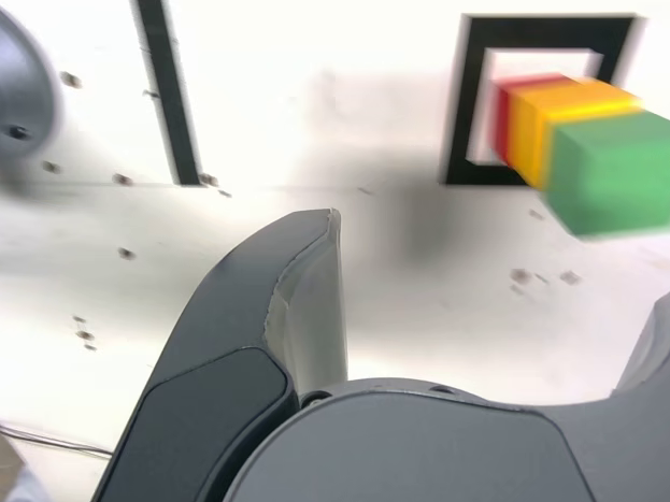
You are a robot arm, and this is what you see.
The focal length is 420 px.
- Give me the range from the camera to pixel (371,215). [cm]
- 31 centimeters
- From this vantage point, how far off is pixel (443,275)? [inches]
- 13 inches
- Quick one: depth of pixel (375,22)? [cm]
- 24 centimeters
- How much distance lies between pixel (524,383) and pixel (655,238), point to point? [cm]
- 18 centimeters
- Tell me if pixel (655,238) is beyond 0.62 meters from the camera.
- No
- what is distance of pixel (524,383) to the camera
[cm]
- 41 centimeters
